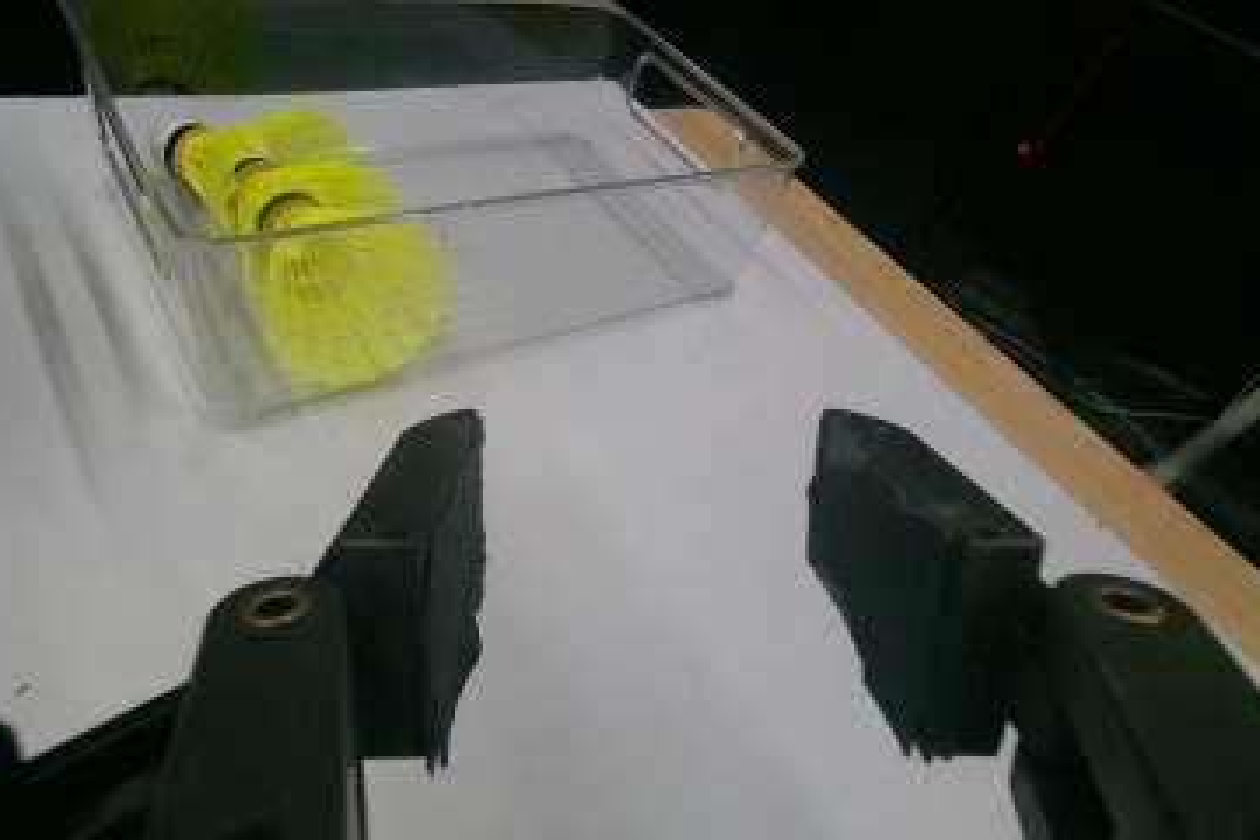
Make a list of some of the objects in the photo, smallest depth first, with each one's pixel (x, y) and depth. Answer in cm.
yellow shuttlecock: [337, 309], 24.5 cm
yellow shuttlecock: [344, 183], 27.2 cm
yellow shuttlecock: [211, 162], 29.6 cm
yellow shuttlecock: [183, 47], 31.2 cm
clear plastic bin: [565, 166], 42.7 cm

